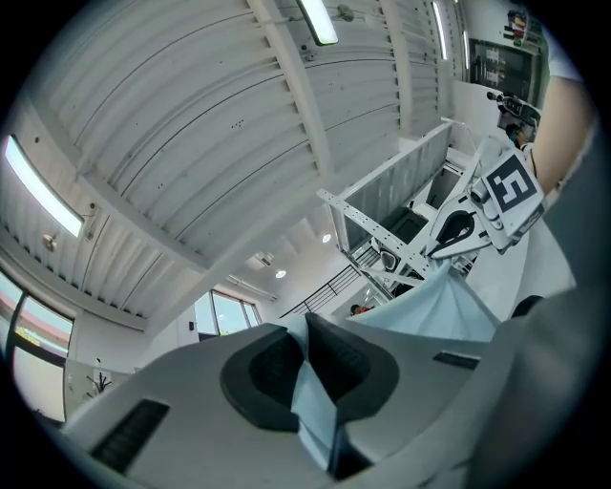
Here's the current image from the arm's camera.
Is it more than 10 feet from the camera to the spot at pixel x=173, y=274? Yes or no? no
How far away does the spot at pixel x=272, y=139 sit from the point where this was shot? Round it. 4 feet
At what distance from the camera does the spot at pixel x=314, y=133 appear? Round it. 4 feet
